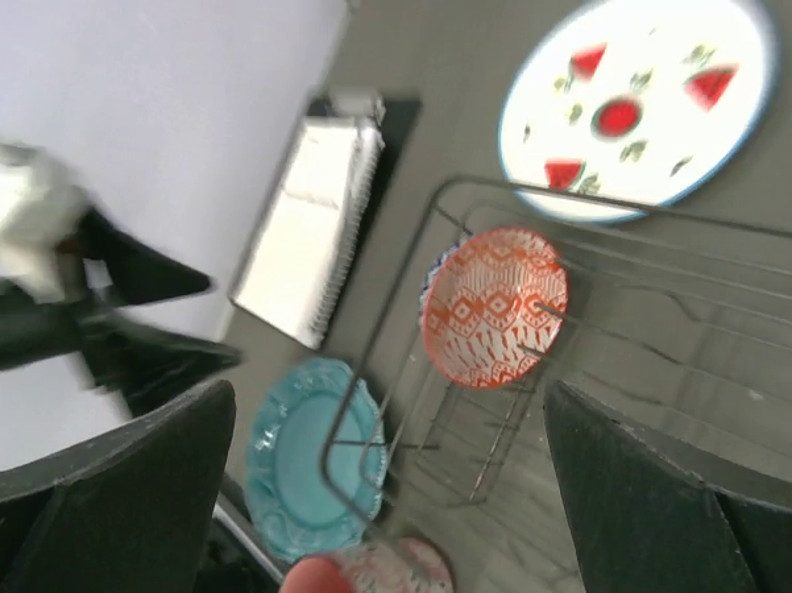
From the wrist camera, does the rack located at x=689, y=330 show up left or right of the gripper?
Right, that's it.
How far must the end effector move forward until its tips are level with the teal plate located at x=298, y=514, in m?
0.109 m forward.
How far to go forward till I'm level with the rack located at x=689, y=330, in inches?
5.8 in or so.
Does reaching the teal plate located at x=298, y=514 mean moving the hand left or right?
Left, as far as I can tell.
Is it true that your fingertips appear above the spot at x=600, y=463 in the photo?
Yes.
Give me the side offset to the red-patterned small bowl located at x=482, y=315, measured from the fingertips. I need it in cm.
It comes to 6.1 cm right.
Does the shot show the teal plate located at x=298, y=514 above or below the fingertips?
In the shot, the teal plate located at x=298, y=514 is below the fingertips.
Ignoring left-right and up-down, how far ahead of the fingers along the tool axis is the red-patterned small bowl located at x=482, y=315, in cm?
15.6 cm from the fingertips.
